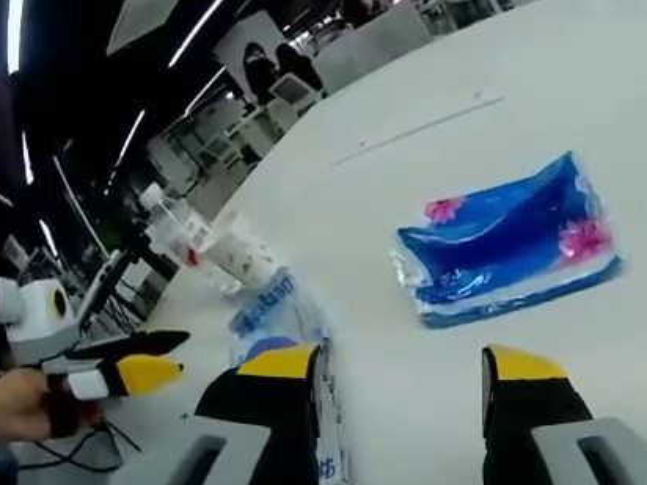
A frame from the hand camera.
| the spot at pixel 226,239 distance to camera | 35.4 centimeters |
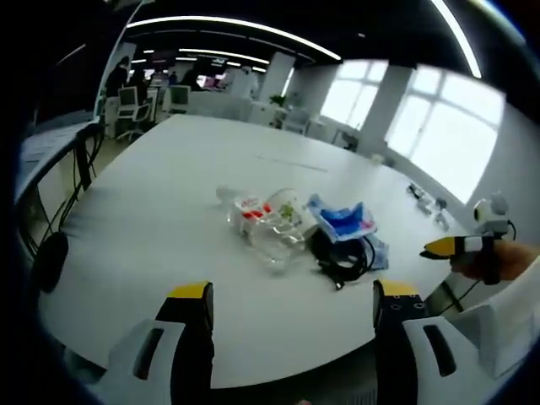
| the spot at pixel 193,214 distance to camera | 27.6 centimeters |
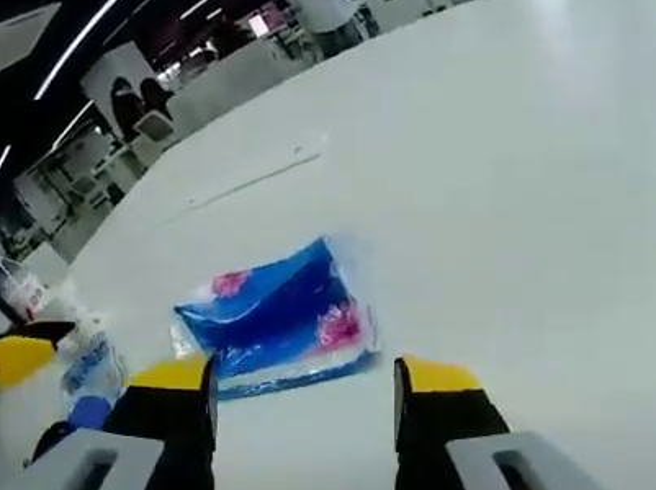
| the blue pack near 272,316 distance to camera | 21.5 centimeters |
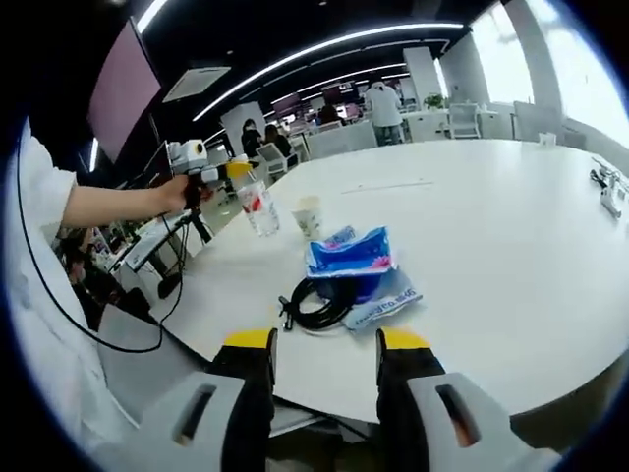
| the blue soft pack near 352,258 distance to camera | 31.3 centimeters |
